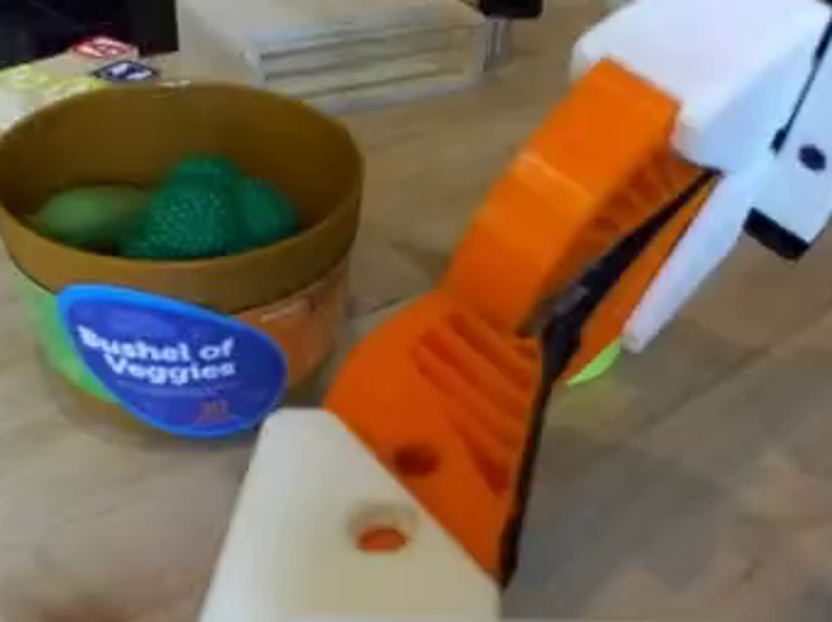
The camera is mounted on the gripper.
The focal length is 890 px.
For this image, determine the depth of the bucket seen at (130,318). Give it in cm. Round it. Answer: The bucket seen at (130,318) appears at a camera distance of 30 centimetres.
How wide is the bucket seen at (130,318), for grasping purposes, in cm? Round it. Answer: The bucket seen at (130,318) measures 11 centimetres across.
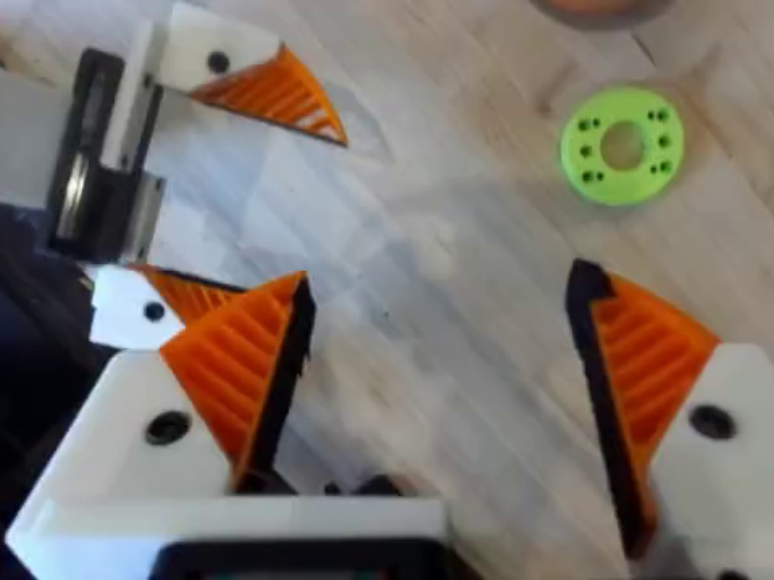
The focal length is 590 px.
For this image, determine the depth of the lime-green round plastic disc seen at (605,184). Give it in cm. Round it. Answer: The lime-green round plastic disc seen at (605,184) appears at a camera distance of 45 centimetres.
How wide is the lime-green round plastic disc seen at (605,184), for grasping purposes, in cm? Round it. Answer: The lime-green round plastic disc seen at (605,184) measures 9 centimetres across.
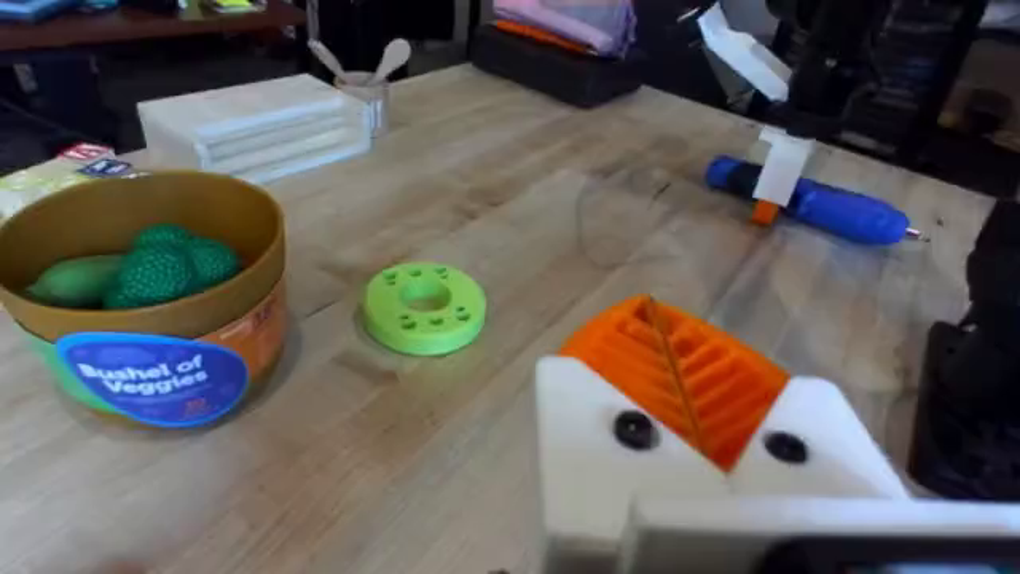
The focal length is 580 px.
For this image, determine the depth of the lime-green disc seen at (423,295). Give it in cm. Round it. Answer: The lime-green disc seen at (423,295) appears at a camera distance of 44 centimetres.
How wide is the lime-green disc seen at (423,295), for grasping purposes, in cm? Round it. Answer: The lime-green disc seen at (423,295) measures 9 centimetres across.
